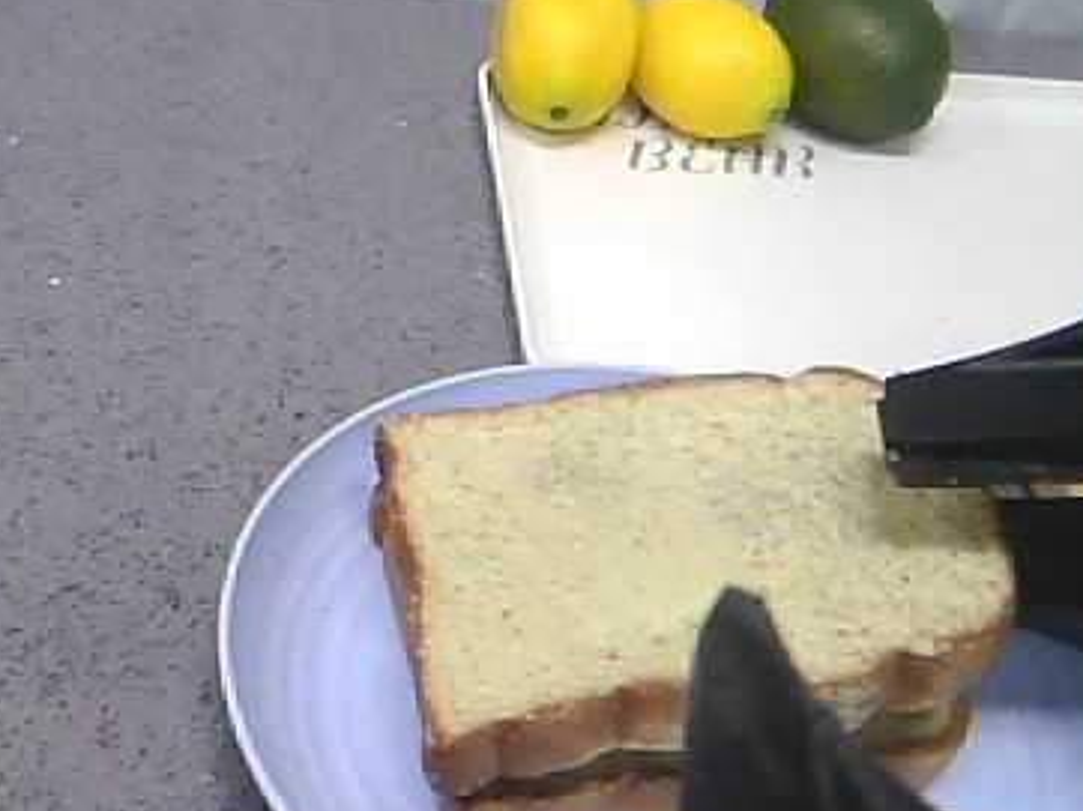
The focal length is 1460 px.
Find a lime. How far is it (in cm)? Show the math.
Location: (860, 49)
Edges: (796, 67), (947, 28)
Size in the image = √((947 - 796)² + (67 - 28)²) = 156 px
Physical size ≈ 6.2 cm
Distance = focal length · physical size / size in the image = 1460 · 6.2 / 156 = 58.0 cm
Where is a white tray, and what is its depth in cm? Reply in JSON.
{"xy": [899, 225], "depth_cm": 58.7}
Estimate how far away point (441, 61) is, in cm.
68.0
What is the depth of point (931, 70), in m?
0.61
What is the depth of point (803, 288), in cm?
54.7
